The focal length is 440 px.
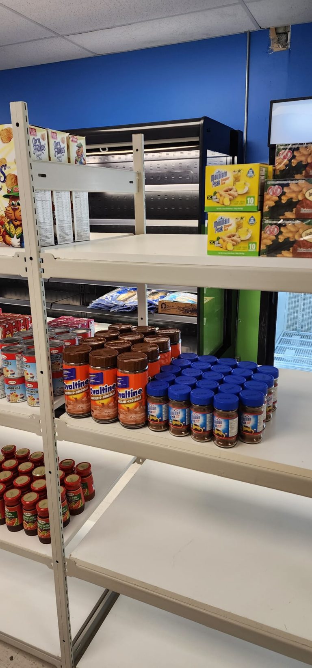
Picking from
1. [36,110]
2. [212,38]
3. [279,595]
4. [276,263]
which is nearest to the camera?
[276,263]

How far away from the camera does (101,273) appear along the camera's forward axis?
121cm

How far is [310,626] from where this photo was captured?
4.03 ft

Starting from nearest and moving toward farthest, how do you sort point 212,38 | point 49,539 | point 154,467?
1. point 49,539
2. point 154,467
3. point 212,38

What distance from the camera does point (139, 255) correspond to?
3.86 ft

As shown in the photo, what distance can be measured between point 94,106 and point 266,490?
155 inches

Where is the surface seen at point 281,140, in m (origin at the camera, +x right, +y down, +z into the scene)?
(1.04, -1.60, 3.64)

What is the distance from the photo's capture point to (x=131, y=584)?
139 centimetres

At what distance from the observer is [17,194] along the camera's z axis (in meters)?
1.38

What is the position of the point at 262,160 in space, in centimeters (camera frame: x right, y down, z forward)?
(93, -151, 384)

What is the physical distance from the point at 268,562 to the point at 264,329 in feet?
8.35

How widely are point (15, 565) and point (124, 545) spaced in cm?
86

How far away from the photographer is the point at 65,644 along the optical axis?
1625mm

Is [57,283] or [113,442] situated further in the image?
[57,283]

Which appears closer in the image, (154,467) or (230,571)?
(230,571)

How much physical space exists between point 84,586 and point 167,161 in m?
3.16

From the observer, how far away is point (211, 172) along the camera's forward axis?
3.54 ft

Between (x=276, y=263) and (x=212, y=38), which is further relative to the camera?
(x=212, y=38)

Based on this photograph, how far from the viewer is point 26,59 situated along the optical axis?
4.23 metres

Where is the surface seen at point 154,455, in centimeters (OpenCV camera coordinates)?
(0, 35, 129)

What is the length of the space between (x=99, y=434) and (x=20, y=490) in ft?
2.05

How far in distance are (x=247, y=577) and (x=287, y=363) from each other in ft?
9.66

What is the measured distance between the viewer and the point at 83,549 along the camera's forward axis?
1.52 meters
